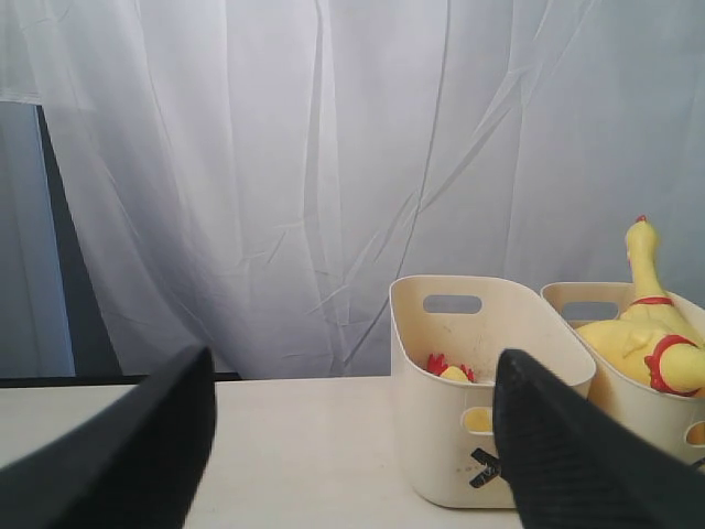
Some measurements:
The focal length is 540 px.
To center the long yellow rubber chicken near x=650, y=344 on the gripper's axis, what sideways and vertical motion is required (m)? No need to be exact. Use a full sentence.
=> In the gripper frame, pointing the fingers straight at the long yellow rubber chicken near x=650, y=344 calls for a shift of 0.26 m right and 0.18 m down.
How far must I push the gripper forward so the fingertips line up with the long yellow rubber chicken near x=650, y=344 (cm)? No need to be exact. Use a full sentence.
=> Along the gripper's pointing direction, the long yellow rubber chicken near x=650, y=344 lies ahead of the fingertips by 31 cm.
